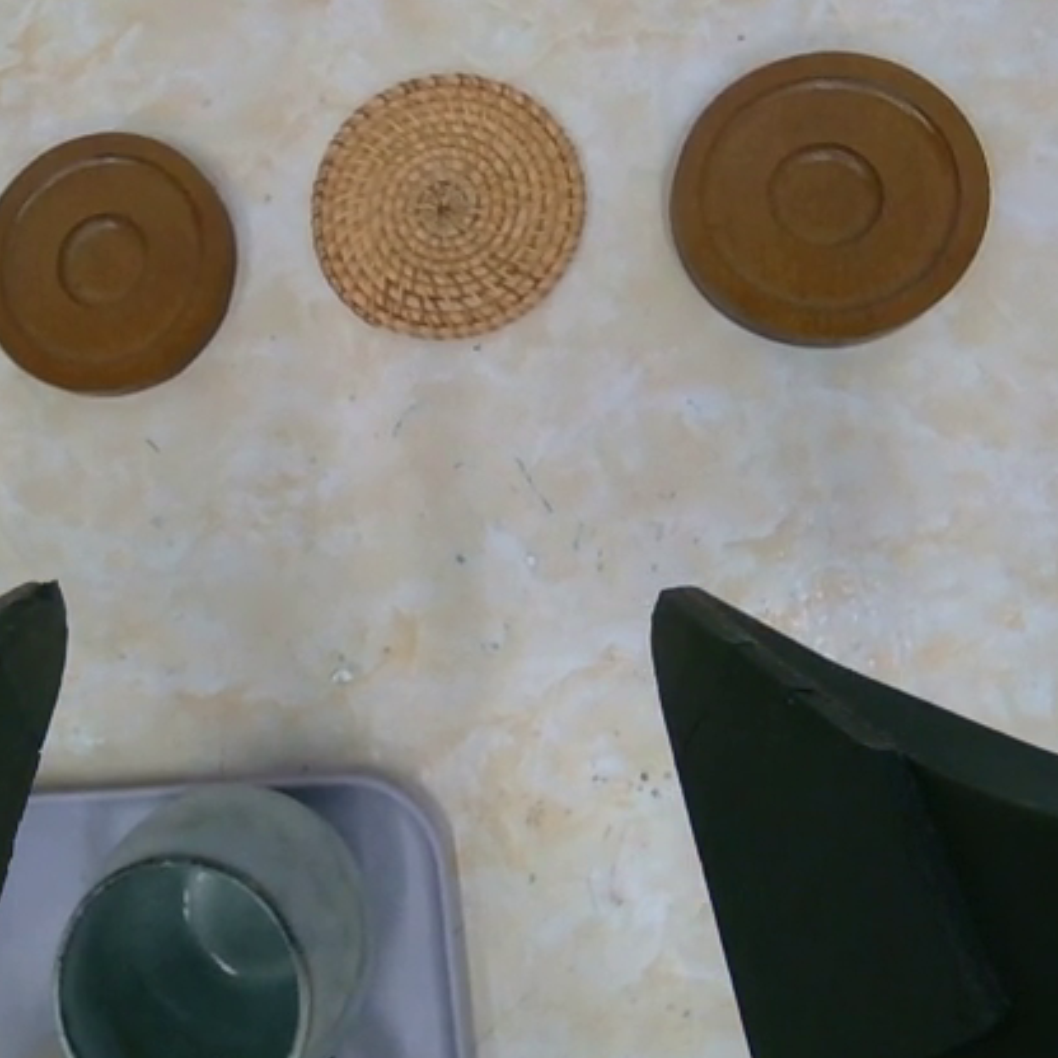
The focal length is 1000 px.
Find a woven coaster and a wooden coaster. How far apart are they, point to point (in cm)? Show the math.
Woven coaster: at (448, 204), depth ≈ 38.7 cm
Wooden coaster: at (832, 174), depth ≈ 36.3 cm
Gap in the image plane ≈ 13.9 cm
Depth gap = 38.7 − 36.3 = 2.4 cm
Straight-line distance = √(gap in the image plane² + depth gap²) = √(13.9² + 2.4²) = 14.1 cm
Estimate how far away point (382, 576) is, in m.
0.38
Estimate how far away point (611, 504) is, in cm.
36.9
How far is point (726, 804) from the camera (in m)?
0.12
